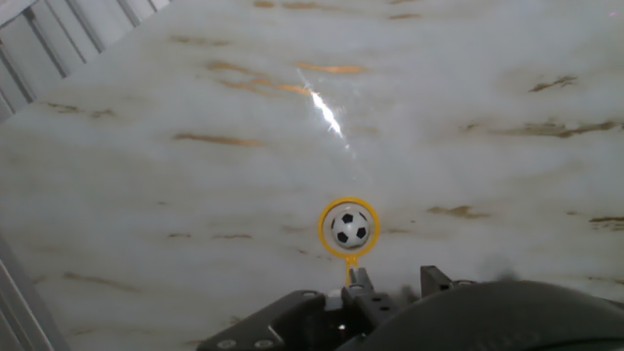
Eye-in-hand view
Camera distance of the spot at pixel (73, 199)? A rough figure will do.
Around 45 cm.
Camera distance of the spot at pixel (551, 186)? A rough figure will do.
Around 42 cm.
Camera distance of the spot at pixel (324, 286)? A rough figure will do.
Around 43 cm.
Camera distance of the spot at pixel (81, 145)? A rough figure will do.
Around 45 cm.
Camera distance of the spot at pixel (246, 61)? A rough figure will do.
Around 44 cm.
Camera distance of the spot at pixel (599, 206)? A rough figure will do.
Around 42 cm.
